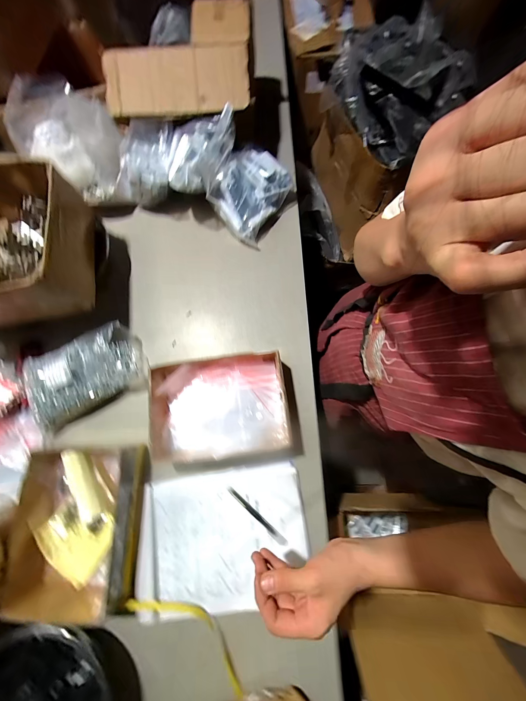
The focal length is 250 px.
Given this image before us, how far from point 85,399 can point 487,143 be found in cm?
61.1

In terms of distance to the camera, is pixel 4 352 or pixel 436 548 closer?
pixel 436 548

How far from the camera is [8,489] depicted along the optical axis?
1.514ft

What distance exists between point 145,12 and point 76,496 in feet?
3.07

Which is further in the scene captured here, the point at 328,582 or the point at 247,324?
the point at 247,324

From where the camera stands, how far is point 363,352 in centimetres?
35.6

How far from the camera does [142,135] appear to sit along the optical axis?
21.95 inches

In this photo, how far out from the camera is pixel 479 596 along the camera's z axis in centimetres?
27.7

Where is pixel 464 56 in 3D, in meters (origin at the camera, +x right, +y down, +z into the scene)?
(0.525, -0.767, 0.651)

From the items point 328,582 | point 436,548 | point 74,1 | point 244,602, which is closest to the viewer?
point 328,582

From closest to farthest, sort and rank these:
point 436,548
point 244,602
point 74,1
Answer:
point 436,548, point 244,602, point 74,1

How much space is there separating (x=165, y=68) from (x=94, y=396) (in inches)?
26.49

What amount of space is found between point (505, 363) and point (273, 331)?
0.41 meters

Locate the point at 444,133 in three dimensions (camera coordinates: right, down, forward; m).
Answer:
(0.092, -0.110, 0.126)

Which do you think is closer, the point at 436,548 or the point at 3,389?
the point at 436,548

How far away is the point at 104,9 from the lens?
0.48 m

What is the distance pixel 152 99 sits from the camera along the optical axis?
568mm

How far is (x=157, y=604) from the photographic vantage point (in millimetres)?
422

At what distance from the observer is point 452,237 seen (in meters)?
0.13

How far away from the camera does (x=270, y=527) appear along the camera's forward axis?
456mm

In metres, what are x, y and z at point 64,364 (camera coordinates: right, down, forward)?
(-0.367, 0.025, 0.462)

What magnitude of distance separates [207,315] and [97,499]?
38.9cm

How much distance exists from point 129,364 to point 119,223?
1.172 feet
